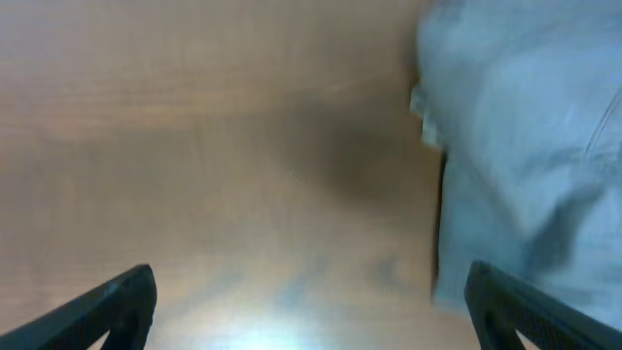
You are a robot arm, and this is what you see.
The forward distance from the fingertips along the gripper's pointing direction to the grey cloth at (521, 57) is seven inches.
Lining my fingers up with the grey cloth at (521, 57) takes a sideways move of seven inches right.
